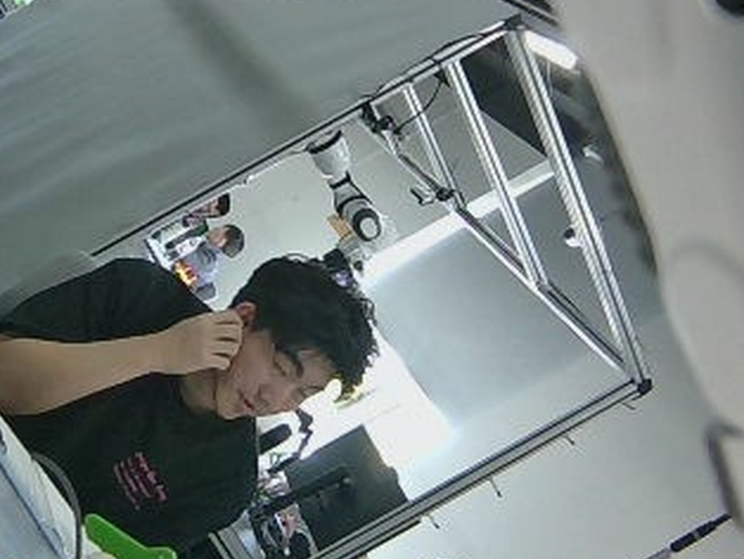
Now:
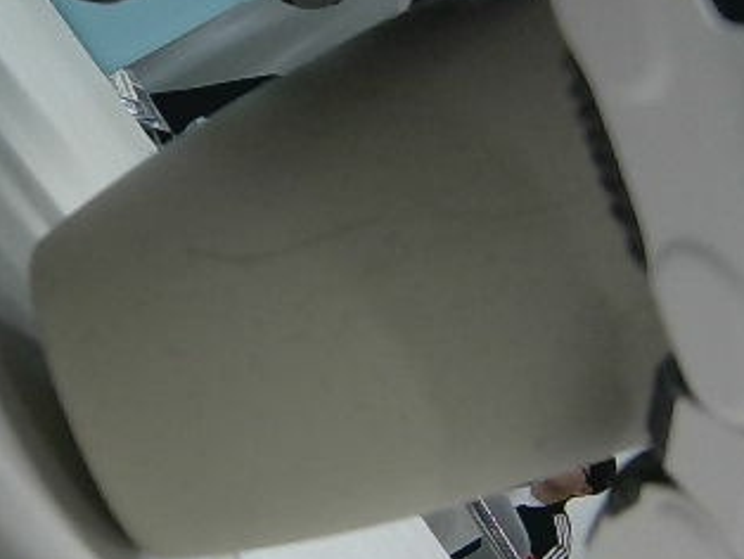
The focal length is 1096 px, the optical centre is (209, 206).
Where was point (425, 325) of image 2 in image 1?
out of view
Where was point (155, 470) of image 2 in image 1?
out of view
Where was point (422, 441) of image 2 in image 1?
out of view
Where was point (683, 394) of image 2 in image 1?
on the gripper
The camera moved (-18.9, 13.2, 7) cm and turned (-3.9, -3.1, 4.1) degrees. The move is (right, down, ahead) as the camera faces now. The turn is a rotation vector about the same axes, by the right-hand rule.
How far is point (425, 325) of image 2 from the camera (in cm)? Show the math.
In image 1: out of view, so can't triangulate
Depth ~ 11.9 cm
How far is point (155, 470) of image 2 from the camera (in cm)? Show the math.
In image 1: out of view, so can't triangulate
Depth ~ 13.9 cm
